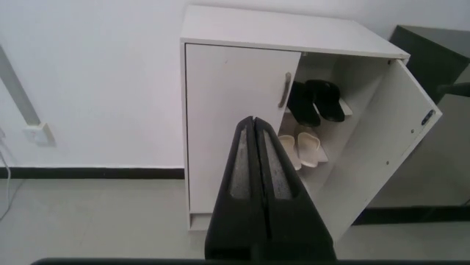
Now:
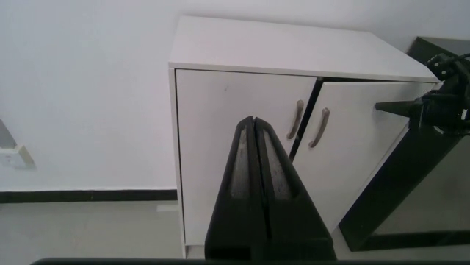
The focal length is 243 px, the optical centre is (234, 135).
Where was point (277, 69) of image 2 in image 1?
[268, 45]
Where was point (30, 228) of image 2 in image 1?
[51, 200]
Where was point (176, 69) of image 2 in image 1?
[186, 44]
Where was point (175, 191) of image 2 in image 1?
[182, 172]
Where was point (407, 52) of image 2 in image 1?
[389, 38]
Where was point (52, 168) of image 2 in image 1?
[71, 145]
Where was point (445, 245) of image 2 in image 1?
[429, 221]
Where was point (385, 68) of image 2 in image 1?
[360, 47]
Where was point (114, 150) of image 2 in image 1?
[126, 129]
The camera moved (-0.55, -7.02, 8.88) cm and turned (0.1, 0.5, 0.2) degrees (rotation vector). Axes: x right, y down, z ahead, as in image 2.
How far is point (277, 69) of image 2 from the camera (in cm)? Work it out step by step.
In image 1: (268, 45)
Lens distortion: small
With the camera's turn undone = (268, 45) rotated by (-0.1, -0.5, -0.2) degrees = (266, 45)
Parallax in y = 45 − 69 = -24 px
Pixels from centre = 45 − 135 = -90 px
Depth = (focal length × move down − pixels from centre × move ahead) ÷ parallax = (243 × (-7.02) − (-90) × 8.88) ÷ (-24) = (-1705.86 − (-799.2)) ÷ (-24) = -906.66 ÷ (-24) = 37.8 cm
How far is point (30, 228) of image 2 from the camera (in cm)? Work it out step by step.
In image 1: (51, 200)
Lens distortion: small
With the camera's turn undone = (51, 200) rotated by (-0.1, -0.5, -0.2) degrees = (48, 202)
Parallax in y = 202 − 228 = -26 px
Pixels from centre = 202 − 135 = 67 px
Depth = (focal length × move down − pixels from centre × move ahead) ÷ parallax = (243 × (-7.02) − 67 × 8.88) ÷ (-26) = (-1705.86 − 594.96) ÷ (-26) = -2300.82 ÷ (-26) = 88.5 cm
